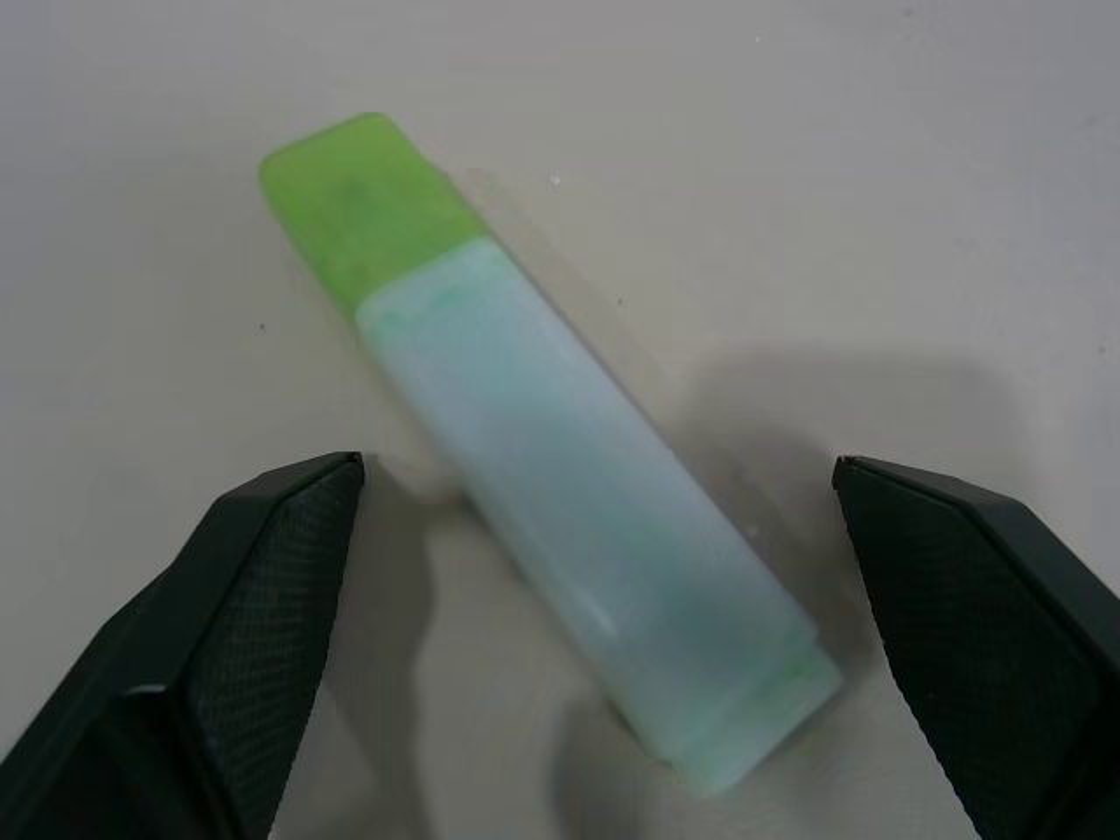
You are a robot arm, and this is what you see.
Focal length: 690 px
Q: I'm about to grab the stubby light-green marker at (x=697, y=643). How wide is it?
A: About 2.4 cm, judging by the image.
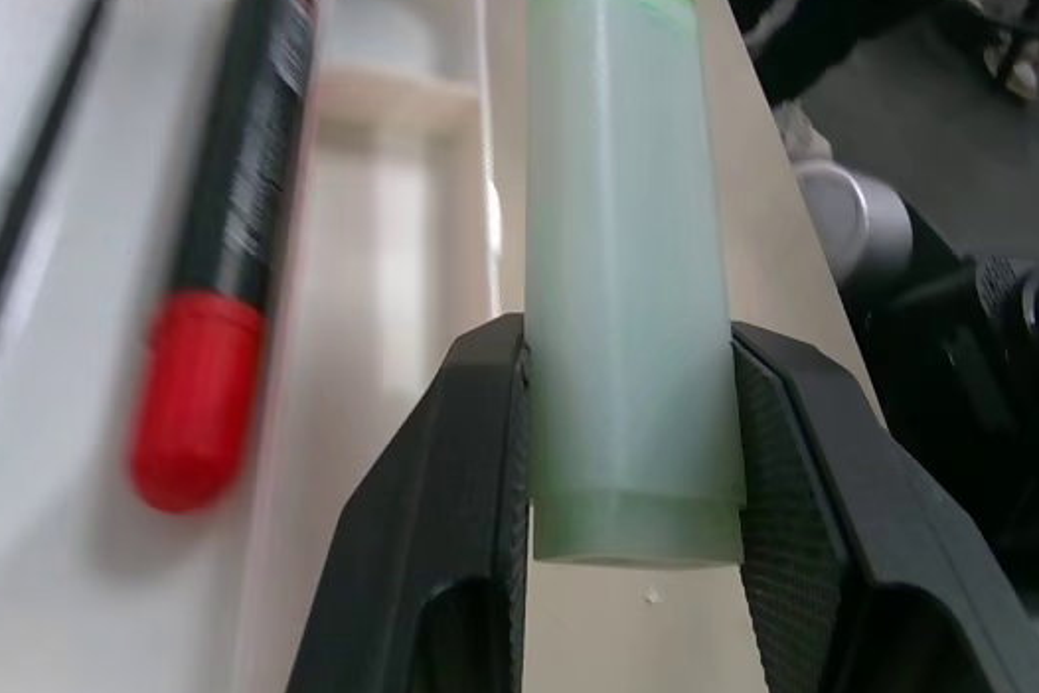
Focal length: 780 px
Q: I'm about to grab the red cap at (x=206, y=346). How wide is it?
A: About 1.6 cm, judging by the image.
